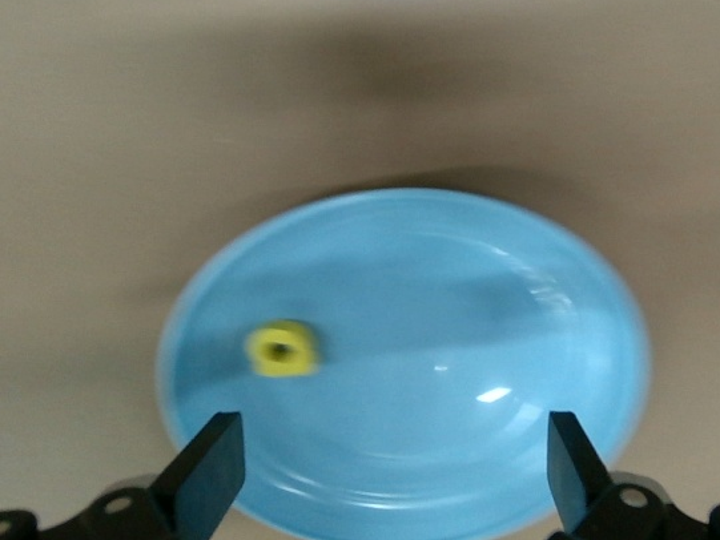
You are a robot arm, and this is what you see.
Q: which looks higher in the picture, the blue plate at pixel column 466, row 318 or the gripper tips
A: the blue plate at pixel column 466, row 318
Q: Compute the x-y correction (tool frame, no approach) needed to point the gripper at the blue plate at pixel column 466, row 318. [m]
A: right: 0.026, up: 0.018
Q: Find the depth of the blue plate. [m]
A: 0.222
